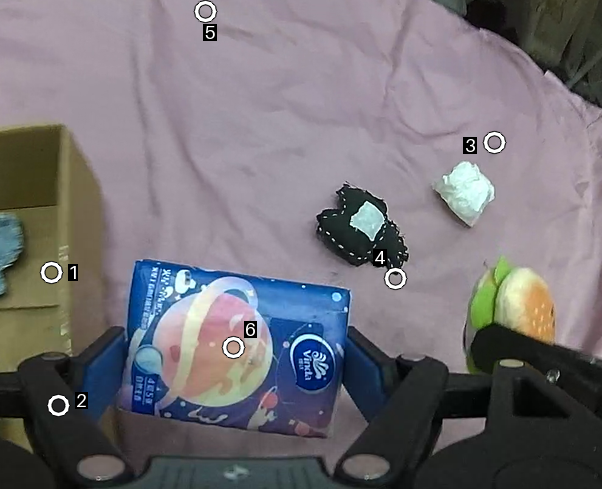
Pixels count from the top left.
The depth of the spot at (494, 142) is 40 cm.
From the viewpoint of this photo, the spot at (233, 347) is 13 cm away.
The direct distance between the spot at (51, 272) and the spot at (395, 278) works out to 23 cm.
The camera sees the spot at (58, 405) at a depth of 7 cm.
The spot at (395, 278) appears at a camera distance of 32 cm.
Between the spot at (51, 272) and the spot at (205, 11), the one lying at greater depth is the spot at (205, 11).
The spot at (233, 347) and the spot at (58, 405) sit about 6 cm from each other.
